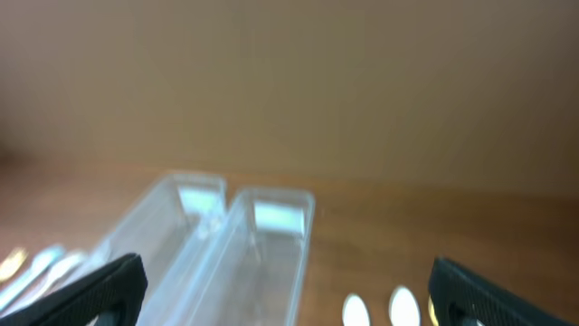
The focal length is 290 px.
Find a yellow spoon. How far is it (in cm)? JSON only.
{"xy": [16, 263], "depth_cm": 50.8}
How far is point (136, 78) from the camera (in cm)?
63.9
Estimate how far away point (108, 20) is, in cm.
56.9
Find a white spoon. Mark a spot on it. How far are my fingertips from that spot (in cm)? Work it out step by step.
Where the fingertips would meet: pixel (286, 269), depth: about 9.5 cm
White spoon: pixel (355, 311), depth: about 40.4 cm
Ahead = object depth - fingertip depth = 40.4 - 9.5 = 30.9 cm
Right of the fingertips: about 9.5 cm
Down from the fingertips: about 17.2 cm
Total distance = sqrt(ahead^2 + right^2 + down^2) = sqrt(30.9^2 + 9.5^2 + 17.2^2) = 36.6 cm
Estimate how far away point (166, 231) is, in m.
0.551
